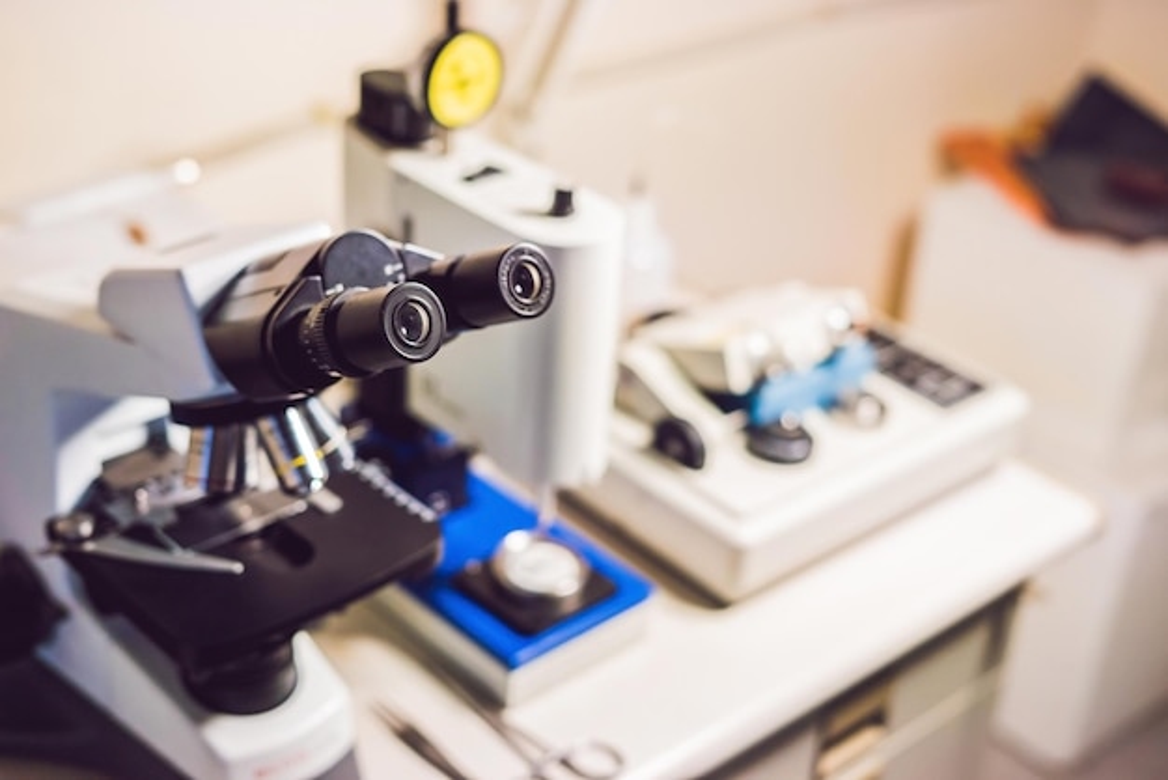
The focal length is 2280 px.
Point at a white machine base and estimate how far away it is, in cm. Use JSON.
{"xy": [799, 499], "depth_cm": 141.9}
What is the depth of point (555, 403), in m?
1.252
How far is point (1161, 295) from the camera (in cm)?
182.8
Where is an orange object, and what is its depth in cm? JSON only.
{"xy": [993, 168], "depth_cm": 197.4}
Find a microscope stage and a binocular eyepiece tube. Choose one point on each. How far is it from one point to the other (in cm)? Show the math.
Microscope stage: at (271, 573), depth ≈ 121.4 cm
Binocular eyepiece tube: at (364, 310), depth ≈ 102.8 cm
Gap in the image plane ≈ 15.0 cm
Depth gap = 121.4 - 102.8 = 18.6 cm
Total distance = √(gap in the image plane² + depth gap²) = √(15.0² + 18.6²) = 23.9 cm
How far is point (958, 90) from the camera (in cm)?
204.9
